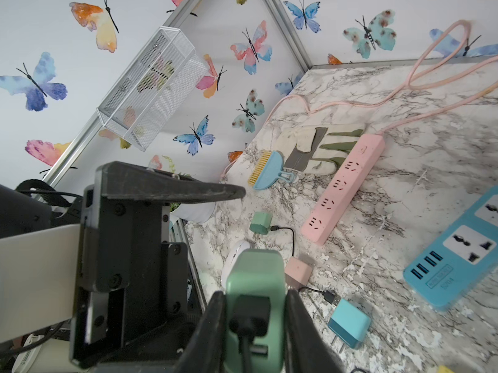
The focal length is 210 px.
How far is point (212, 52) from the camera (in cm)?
65.8
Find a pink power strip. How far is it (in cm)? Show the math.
Pixel: (333, 201)
Opposite edges: (309, 239), (377, 134)
Size in the image = √((377 - 309)² + (239 - 134)²) = 125 px
True size ≈ 22.7 cm
Depth = focal length · true size / size in the image = 210 · 22.7 / 125 = 38.1 cm
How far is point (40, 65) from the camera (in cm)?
51.1
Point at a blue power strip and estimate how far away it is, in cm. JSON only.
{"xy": [466, 258], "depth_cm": 24.2}
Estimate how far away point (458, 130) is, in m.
0.341
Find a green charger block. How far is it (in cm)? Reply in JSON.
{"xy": [257, 276], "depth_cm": 8.1}
